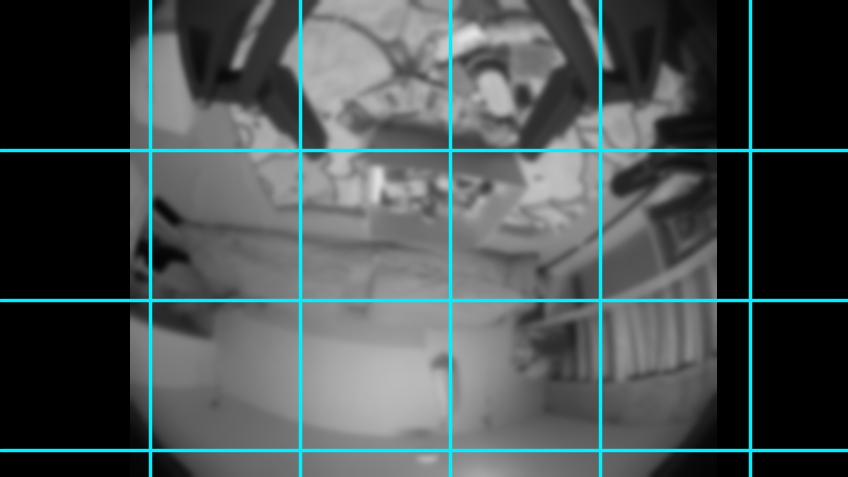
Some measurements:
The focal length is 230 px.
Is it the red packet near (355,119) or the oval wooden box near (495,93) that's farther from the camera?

That would be the red packet.

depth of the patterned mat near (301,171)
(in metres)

Depth: 0.522 m.

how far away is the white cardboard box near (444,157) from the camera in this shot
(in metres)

0.400 m.

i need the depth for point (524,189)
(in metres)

0.422 m or so.

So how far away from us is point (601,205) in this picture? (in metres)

It's 0.580 m away.

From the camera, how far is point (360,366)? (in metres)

It's 1.042 m away.

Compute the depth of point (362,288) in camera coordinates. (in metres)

The depth is 1.049 m.

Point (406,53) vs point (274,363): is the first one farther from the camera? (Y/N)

N

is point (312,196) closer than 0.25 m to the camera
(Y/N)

N

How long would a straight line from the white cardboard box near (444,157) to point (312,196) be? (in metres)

About 0.409 m apart.

